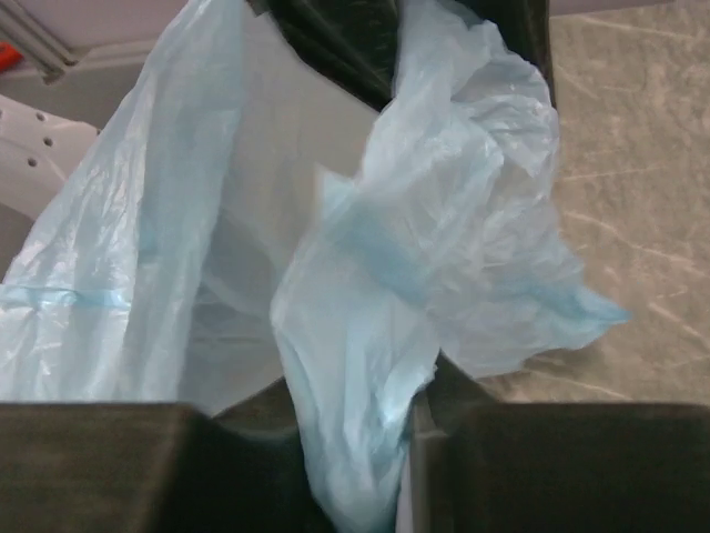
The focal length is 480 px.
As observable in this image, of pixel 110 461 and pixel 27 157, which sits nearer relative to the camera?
pixel 110 461

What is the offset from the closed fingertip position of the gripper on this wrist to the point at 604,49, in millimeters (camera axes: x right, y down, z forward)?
(238, -235, 303)

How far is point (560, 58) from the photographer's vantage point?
462 millimetres

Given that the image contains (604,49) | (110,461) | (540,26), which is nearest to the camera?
(110,461)

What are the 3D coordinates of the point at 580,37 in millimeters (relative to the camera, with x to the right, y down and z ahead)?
(230, -234, 465)

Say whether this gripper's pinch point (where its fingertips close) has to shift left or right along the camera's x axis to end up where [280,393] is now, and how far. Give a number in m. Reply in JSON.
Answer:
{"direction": "left", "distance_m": 0.023}

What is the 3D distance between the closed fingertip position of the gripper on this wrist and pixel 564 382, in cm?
27.4

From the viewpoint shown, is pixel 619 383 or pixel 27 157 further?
pixel 619 383

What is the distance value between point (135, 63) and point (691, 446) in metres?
0.71

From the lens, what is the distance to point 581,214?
40.3 centimetres

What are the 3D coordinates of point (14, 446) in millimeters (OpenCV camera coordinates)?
(-22, 12, 34)

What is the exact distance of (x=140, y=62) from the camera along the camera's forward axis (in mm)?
622

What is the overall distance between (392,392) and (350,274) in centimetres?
2.4

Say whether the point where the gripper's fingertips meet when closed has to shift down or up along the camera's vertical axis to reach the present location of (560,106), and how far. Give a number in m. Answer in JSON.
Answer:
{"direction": "up", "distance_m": 0.173}

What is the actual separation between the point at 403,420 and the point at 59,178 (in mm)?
324

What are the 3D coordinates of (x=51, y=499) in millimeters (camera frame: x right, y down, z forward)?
(-19, 14, 32)

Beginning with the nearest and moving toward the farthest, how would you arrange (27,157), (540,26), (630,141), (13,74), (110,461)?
1. (110,461)
2. (540,26)
3. (27,157)
4. (630,141)
5. (13,74)

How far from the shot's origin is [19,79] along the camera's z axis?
26.72 inches

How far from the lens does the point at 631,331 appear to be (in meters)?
0.36

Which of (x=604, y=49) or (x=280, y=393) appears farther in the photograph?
(x=604, y=49)

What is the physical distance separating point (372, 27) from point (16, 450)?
0.384 feet

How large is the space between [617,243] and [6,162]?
0.44 meters

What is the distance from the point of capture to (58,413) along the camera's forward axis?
3.6cm

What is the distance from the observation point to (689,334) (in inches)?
13.67

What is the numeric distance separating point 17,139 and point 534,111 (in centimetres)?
31.3

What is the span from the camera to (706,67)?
1.366 ft

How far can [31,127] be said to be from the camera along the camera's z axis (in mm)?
321
